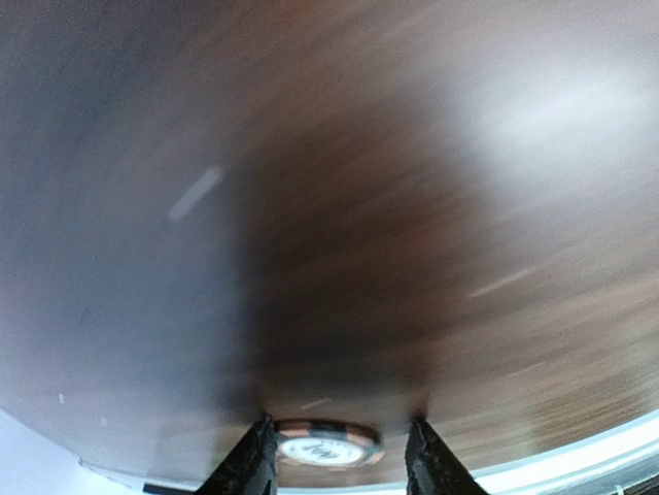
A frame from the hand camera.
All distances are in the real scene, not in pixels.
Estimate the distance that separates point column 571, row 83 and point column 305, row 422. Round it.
~10 centimeters
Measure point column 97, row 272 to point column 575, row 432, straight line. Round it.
I'd say 18 centimeters.
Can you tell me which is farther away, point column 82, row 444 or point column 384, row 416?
My answer is point column 82, row 444.
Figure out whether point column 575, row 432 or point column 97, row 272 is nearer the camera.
Closer: point column 97, row 272
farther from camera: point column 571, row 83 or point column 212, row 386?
I think point column 212, row 386.
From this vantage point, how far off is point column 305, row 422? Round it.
Its depth is about 9 centimeters.
